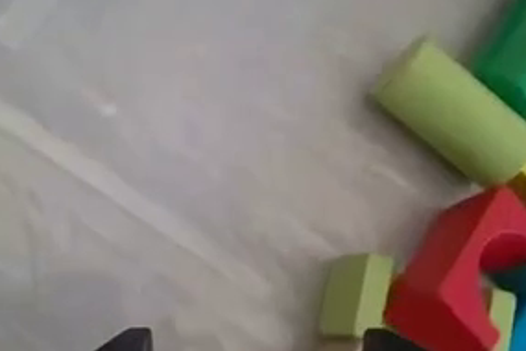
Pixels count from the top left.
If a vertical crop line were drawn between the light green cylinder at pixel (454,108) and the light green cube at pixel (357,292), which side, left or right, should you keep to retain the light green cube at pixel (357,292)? left
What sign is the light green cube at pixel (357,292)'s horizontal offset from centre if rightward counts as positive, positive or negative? positive
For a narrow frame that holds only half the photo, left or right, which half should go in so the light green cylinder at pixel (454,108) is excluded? left
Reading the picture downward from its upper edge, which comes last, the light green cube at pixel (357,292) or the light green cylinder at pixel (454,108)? the light green cube
